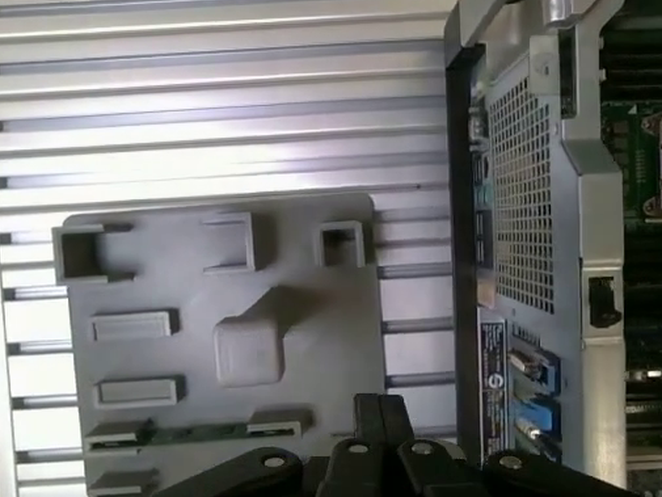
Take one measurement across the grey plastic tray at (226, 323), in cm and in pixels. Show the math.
Real size ≈ 21.5 cm
Opposite edges: (75, 359), (380, 334)
Size in the image = √((380 - 75)² + (359 - 334)²) = 306 px
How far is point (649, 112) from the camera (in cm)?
34.5
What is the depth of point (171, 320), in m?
0.354
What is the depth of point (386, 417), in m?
0.130
